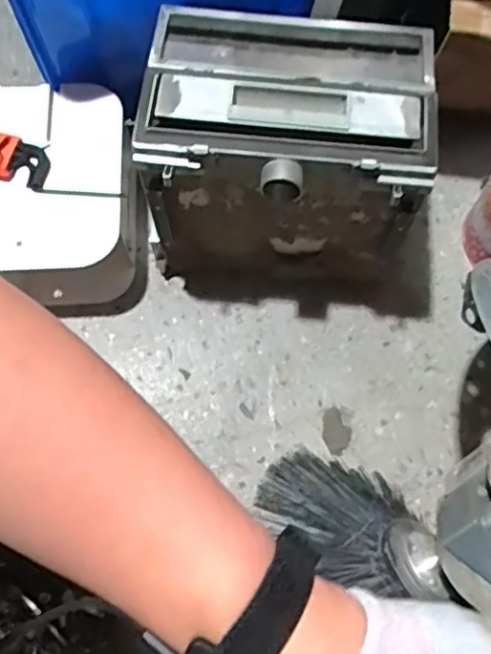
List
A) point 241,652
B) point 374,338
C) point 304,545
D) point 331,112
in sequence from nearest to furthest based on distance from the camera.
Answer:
point 241,652 < point 304,545 < point 331,112 < point 374,338

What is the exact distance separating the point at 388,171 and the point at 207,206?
192 mm

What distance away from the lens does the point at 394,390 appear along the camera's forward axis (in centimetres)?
75.4

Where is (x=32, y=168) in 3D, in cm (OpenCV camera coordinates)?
(-24.0, -17.9, 72.4)

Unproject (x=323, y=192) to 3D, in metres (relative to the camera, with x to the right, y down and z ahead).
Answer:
(0.074, -0.129, 0.605)

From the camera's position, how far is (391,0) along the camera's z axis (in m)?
0.649

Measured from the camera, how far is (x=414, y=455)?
728 millimetres

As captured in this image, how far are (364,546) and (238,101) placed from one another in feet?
1.307

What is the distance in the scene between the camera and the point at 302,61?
2.041ft

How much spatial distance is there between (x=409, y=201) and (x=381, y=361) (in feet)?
0.780

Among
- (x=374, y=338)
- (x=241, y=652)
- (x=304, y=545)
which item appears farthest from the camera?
(x=374, y=338)

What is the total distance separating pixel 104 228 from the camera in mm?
704

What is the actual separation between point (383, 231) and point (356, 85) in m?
0.147

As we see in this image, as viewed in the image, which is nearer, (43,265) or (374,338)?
(43,265)

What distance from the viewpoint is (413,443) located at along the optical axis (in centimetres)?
73.1

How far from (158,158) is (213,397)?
30.9cm

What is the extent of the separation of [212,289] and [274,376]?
0.454ft

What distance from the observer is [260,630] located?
0.831 ft

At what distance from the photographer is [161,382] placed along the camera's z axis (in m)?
0.762

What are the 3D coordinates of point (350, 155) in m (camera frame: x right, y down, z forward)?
(0.092, -0.151, 0.554)

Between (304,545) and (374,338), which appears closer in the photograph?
(304,545)

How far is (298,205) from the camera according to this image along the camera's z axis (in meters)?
0.621

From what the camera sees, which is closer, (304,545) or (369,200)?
(304,545)
